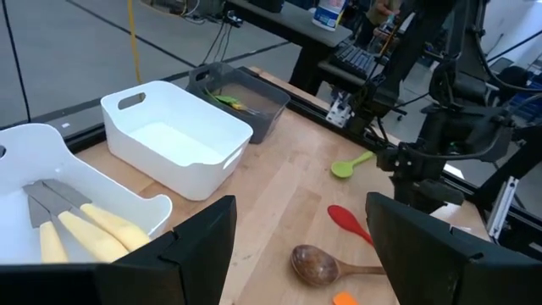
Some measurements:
Which sits further from the lens, the surface at 163,100 or the surface at 118,223?
Answer: the surface at 163,100
The surface at 118,223 to the surface at 30,143, how far (centimetres)? No need to be exact.
Answer: 16cm
If I'm looking through this camera, how far away is the surface at 41,113 (centimetres)? No need to be exact.
Answer: 169cm
Which object has the greater depth, the surface at 30,143 or the surface at 197,232?
Answer: the surface at 30,143
the depth at the surface at 391,191 (centimetres)? No need to be exact.
Answer: 60cm
What's the distance to the surface at 454,75 from the camera position (centimetres)? No need to be exact.
Answer: 43cm
If I drew a straight line from the surface at 454,75 to the surface at 163,100, how long would it be (centimetres)? No need to be exact.
Answer: 48cm
